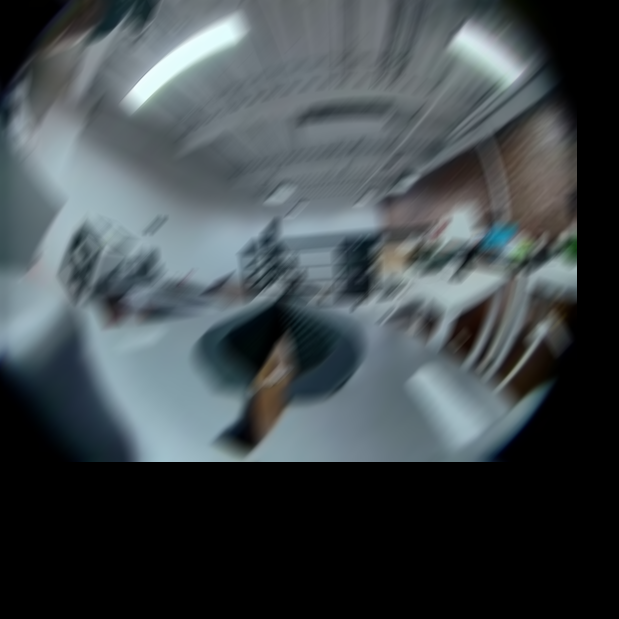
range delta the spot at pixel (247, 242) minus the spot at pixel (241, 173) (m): 0.76
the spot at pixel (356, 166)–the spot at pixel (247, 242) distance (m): 4.31
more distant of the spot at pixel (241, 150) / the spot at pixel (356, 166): spot at pixel (356, 166)
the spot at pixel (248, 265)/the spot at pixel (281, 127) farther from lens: spot at pixel (281, 127)
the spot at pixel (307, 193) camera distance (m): 6.58
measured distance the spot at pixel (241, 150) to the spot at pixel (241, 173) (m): 0.90
